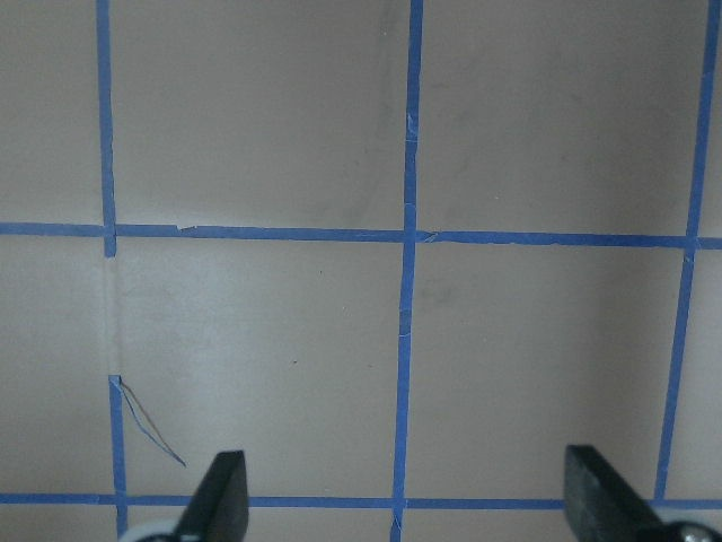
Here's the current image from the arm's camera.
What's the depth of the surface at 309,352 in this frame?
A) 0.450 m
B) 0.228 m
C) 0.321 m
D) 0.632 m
A) 0.450 m
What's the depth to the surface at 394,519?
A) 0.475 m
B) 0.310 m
A) 0.475 m
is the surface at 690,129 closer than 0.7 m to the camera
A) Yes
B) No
A) Yes
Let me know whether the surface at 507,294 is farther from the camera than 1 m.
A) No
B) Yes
A) No
